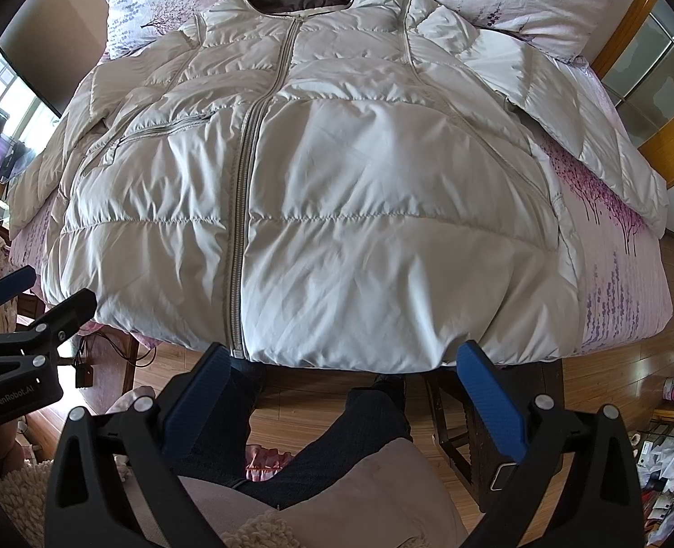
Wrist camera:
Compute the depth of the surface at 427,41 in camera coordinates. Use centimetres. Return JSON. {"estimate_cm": 24}
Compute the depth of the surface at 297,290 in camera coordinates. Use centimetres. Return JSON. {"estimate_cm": 16}
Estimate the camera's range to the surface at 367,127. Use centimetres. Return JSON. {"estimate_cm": 17}
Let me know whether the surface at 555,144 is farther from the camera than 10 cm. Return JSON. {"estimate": true}
